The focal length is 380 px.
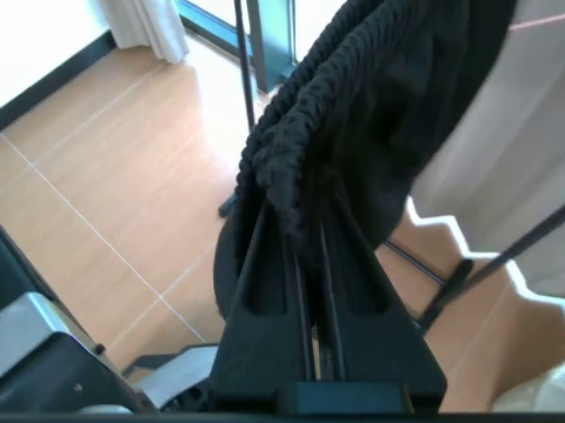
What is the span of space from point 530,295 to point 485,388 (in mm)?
330

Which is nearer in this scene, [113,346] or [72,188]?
[113,346]

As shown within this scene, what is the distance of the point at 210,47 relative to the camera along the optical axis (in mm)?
1777

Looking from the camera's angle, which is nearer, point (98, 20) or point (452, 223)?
point (452, 223)

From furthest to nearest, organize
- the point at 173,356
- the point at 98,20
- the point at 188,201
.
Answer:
the point at 98,20, the point at 188,201, the point at 173,356

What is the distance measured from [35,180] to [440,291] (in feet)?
5.085

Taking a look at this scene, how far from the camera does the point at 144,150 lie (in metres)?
1.534

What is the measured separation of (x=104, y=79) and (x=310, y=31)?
0.957m

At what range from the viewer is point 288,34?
149.3 centimetres

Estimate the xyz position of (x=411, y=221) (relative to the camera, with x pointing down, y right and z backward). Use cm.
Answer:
(3.4, 45.4, -135.6)

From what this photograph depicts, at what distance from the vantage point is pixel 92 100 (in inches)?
65.56

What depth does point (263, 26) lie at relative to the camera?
4.408ft

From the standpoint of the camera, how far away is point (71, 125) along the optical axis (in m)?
1.607

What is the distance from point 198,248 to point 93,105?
2.809 feet

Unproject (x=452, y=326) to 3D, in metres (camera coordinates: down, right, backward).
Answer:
(0.357, 0.531, -1.200)

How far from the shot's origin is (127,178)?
147.8cm

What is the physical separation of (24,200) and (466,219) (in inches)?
63.07

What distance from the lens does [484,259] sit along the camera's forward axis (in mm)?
1282

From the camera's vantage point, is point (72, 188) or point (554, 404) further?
point (72, 188)

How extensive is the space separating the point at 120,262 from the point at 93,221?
20.8 cm

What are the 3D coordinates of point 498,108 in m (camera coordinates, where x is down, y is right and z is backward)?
(-0.225, 0.473, -0.843)

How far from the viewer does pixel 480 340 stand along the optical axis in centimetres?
117.8

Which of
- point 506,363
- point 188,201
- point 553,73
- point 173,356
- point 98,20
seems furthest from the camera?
point 98,20
